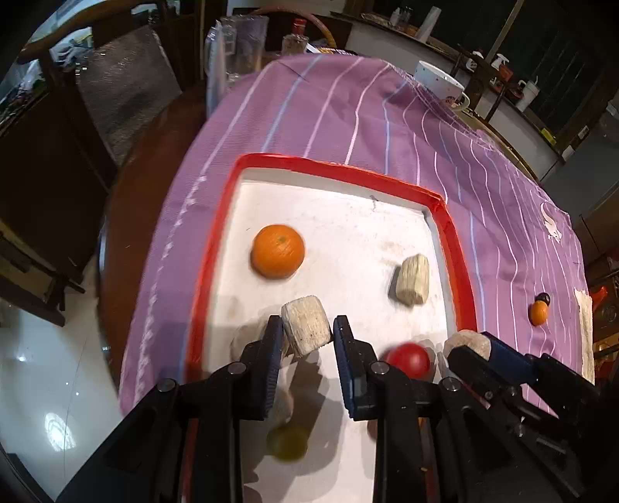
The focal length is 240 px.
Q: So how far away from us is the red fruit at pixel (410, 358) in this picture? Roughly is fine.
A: Looks like 138 mm.
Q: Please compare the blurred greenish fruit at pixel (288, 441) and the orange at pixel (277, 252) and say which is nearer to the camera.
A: The nearer one is the blurred greenish fruit.
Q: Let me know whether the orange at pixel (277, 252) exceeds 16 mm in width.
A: yes
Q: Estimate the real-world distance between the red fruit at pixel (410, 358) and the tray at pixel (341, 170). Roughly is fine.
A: roughly 162 mm
